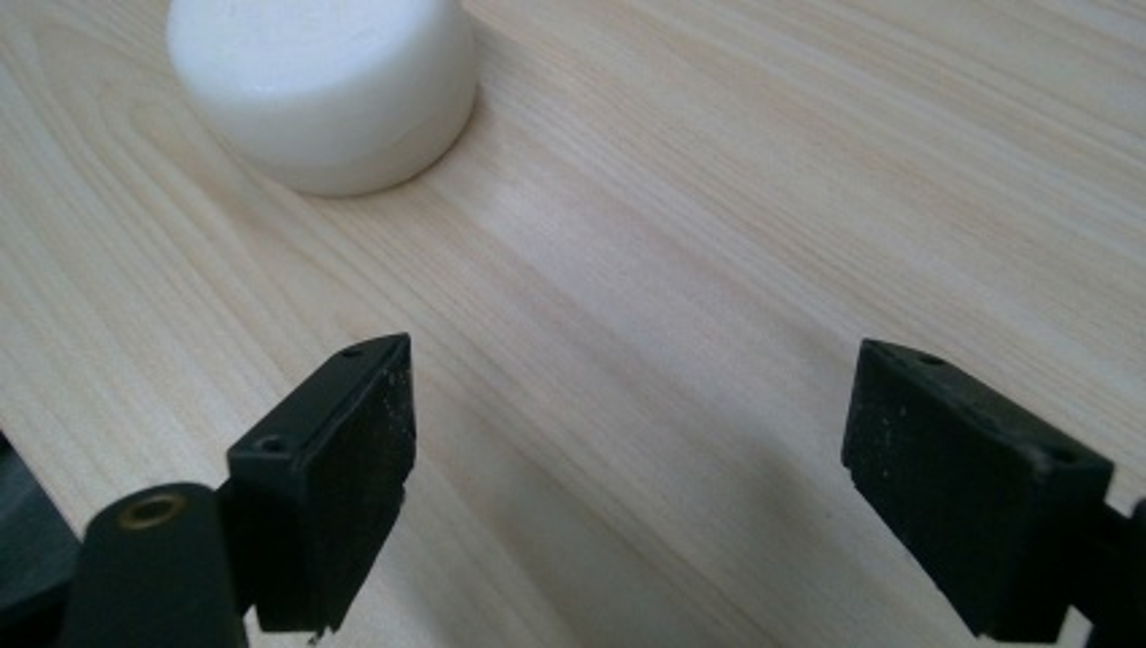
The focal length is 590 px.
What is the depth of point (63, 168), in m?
0.157
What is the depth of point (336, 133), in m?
0.123
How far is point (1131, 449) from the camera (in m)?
0.116
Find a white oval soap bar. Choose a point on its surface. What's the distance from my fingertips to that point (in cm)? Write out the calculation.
Where the fingertips would meet: at (618, 357), depth: about 11.2 cm
White oval soap bar: at (331, 82), depth: about 11.7 cm
Forward = object depth - fingertip depth = 11.7 - 11.2 = 0.5 cm
Right of the fingertips: about -5.7 cm
Down from the fingertips: about -5.5 cm
Total distance = sqrt(forward^2 + right^2 + down^2) = sqrt(0.5^2 + (-5.7)^2 + (-5.5)^2) = 7.9 cm
